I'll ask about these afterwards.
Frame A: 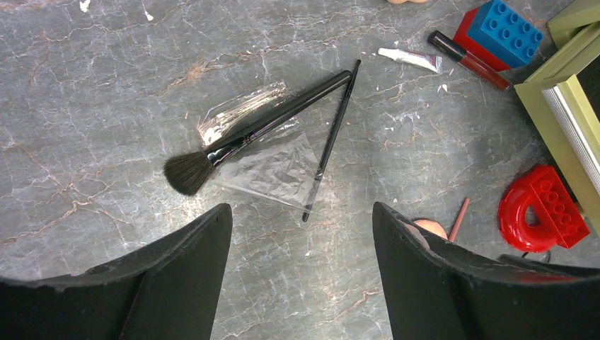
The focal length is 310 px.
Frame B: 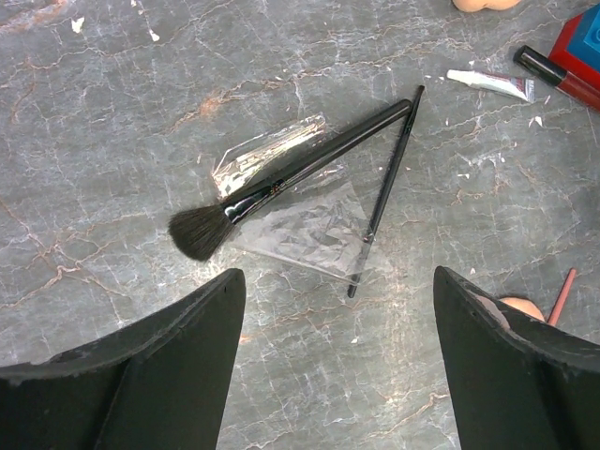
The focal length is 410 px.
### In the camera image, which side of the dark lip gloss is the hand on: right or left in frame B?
left

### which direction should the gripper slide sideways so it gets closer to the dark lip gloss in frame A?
right

